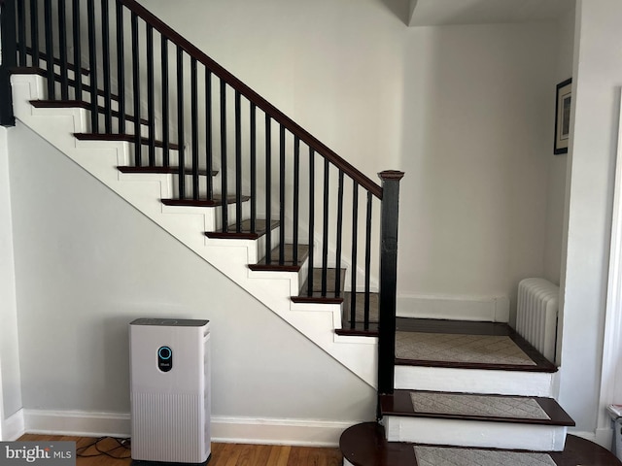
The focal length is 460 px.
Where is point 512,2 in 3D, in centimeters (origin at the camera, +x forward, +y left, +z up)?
(291, -128, 146)

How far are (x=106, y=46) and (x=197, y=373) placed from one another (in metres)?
1.84

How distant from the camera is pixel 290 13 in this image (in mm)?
3395

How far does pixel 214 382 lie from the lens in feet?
8.68

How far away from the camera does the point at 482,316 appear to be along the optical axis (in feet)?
11.4

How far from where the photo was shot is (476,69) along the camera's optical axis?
334 centimetres

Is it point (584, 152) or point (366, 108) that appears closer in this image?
point (584, 152)

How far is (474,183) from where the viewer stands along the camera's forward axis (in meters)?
3.42

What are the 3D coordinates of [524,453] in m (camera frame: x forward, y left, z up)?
(2.31, -1.07, -1.11)

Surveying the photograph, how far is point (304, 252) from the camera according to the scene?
3117mm

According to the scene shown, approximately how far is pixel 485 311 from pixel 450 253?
0.50 metres

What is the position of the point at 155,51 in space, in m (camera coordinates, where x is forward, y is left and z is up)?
(3.50, 1.19, 1.38)

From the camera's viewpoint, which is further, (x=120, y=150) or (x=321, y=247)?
(x=321, y=247)

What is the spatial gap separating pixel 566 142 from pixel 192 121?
2.37 m

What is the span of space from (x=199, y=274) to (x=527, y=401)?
193cm

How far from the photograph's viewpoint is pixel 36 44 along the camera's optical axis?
100 inches

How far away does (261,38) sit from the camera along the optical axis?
3436mm

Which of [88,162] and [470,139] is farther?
[470,139]

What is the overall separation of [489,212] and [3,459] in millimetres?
3253

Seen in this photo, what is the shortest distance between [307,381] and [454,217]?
5.53 feet

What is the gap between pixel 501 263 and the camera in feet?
11.3
